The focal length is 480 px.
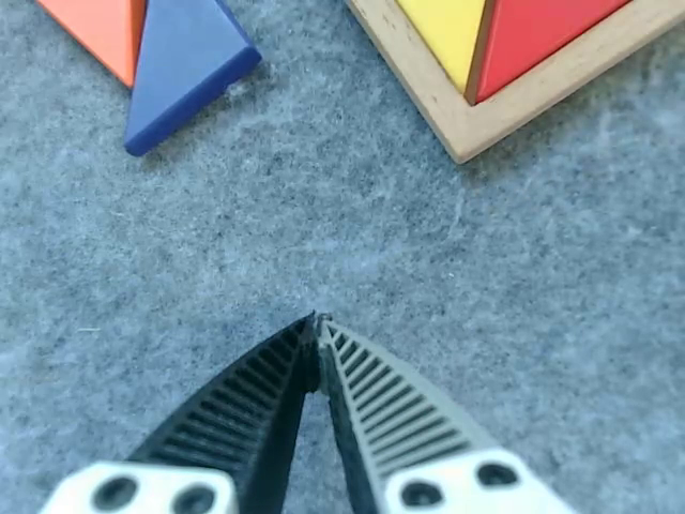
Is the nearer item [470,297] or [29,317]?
[470,297]

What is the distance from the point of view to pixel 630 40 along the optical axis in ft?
0.385

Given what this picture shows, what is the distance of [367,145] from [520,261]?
0.051m

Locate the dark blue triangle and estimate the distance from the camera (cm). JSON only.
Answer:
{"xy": [186, 65], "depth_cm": 13.4}

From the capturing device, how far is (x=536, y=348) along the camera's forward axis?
123mm

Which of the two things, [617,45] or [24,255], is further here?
[24,255]

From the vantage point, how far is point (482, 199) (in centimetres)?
12.7

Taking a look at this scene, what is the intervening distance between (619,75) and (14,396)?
0.194 metres

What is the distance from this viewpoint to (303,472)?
0.433 feet

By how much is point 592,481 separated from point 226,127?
13.4 cm

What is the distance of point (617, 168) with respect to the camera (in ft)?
0.401

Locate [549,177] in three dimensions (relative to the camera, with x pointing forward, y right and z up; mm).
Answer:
(125, 54, 20)

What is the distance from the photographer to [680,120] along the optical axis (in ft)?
0.395

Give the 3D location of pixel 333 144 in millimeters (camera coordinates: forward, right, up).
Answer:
(135, -2, 31)

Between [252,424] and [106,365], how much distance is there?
0.075 metres

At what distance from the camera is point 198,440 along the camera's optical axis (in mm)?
85

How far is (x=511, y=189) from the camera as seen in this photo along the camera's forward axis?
12.6 centimetres
